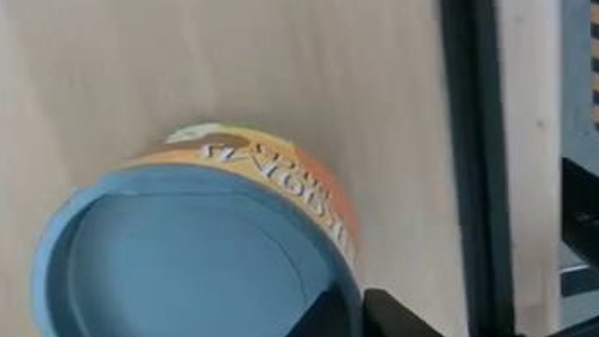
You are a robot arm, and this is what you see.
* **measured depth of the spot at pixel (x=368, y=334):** 89 mm
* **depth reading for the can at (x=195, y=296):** 116 mm
